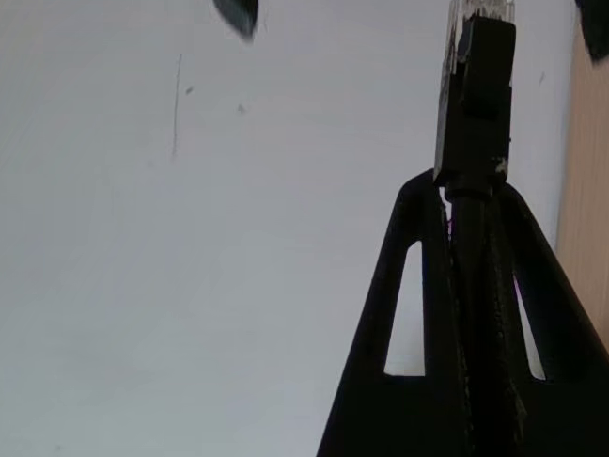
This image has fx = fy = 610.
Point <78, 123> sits 0.548 m from the camera.
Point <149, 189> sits 0.547 m from the camera.
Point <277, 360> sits 0.543 m from the camera.
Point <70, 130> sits 0.547 m from the camera.
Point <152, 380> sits 0.537 m from the camera.
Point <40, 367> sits 0.533 m from the camera.
